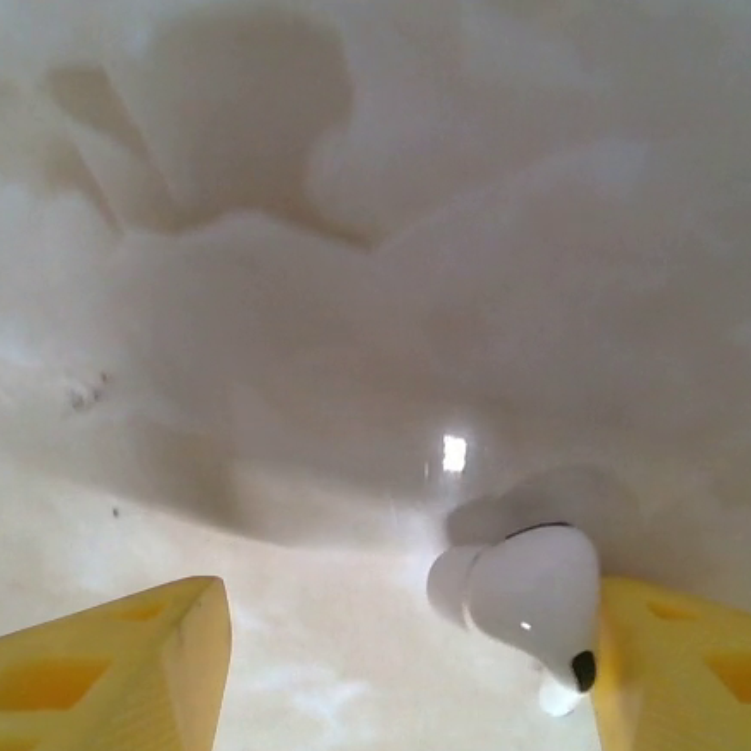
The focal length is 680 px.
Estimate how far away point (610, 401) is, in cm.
8.3
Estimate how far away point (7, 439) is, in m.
0.109
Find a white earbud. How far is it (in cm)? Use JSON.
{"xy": [526, 588], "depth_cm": 8.3}
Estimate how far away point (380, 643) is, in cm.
10.6
